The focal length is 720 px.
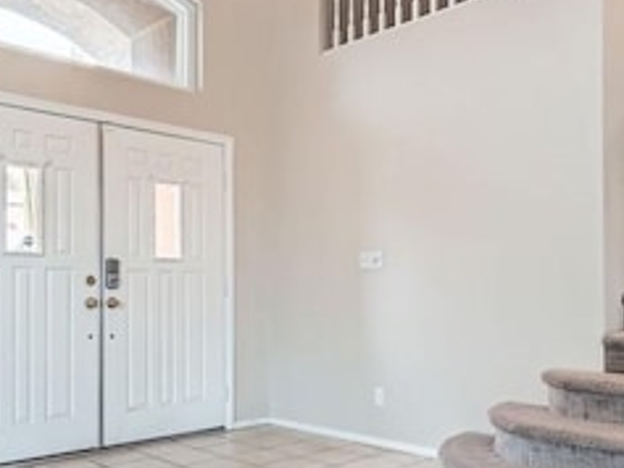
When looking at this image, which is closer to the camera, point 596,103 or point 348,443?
point 596,103

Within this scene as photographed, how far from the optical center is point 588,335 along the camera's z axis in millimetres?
3579

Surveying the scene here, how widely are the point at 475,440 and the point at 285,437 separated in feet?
4.94

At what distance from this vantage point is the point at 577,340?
11.9ft

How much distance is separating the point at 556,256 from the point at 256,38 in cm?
287

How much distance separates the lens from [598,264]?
357 centimetres

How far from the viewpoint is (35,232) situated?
421cm

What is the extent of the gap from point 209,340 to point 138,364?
0.56 metres

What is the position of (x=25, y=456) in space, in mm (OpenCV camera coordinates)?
(-1613, 1268, 4074)

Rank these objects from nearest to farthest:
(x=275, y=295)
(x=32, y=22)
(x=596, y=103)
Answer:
1. (x=596, y=103)
2. (x=32, y=22)
3. (x=275, y=295)

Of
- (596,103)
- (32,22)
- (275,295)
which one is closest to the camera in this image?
(596,103)

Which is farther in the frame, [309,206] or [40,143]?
[309,206]

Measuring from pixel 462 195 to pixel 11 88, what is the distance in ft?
8.56

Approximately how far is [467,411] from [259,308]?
72.8 inches

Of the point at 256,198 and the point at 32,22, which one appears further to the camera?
the point at 256,198

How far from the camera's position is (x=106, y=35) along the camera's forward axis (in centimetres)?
477

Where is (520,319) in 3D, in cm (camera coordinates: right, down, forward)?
(114, 47, 387)

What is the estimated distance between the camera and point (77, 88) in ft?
14.6

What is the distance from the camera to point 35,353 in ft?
13.6

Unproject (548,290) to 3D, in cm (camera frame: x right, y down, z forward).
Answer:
(126, 31, 376)

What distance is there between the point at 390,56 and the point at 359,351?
6.24 feet

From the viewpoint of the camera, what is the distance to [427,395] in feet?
14.0

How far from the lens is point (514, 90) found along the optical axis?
4007 millimetres
